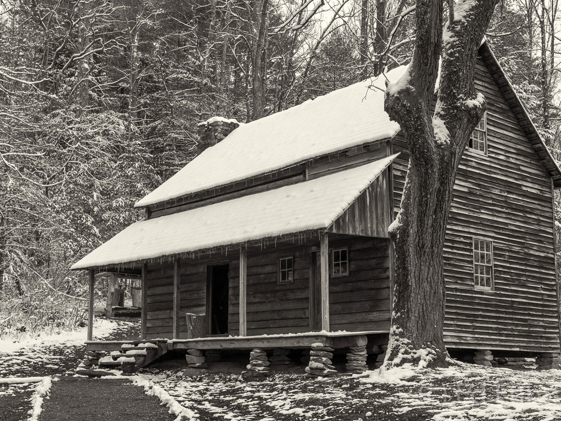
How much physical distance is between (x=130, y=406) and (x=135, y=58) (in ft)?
90.4

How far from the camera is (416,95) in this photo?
13.0 m

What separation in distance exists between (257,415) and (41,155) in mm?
8203

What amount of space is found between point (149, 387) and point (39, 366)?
684 centimetres

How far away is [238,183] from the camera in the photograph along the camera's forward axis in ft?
66.5

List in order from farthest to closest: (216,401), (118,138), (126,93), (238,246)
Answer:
(126,93) > (118,138) > (238,246) > (216,401)

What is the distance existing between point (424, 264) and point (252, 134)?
40.9 feet

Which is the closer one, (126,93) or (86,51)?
(86,51)

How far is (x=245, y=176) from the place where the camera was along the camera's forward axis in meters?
19.7

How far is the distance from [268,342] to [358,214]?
350cm

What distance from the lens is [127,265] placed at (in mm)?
20425

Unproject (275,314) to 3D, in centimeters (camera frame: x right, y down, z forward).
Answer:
(-14, 275, 1874)

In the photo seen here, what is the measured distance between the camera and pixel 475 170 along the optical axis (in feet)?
61.3

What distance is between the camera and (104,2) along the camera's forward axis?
29.7 meters

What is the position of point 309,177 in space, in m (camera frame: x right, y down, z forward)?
(0.74, -0.84, 18.39)

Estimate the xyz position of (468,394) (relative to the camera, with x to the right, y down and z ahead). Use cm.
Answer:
(274, 268, 1042)

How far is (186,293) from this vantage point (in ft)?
70.5

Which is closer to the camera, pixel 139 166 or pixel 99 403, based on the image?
pixel 99 403

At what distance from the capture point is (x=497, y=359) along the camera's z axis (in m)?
19.7

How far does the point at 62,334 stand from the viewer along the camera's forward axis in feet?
84.3

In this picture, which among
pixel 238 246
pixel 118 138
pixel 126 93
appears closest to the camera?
pixel 238 246

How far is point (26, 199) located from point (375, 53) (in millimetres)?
16238

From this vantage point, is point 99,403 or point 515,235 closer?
point 99,403
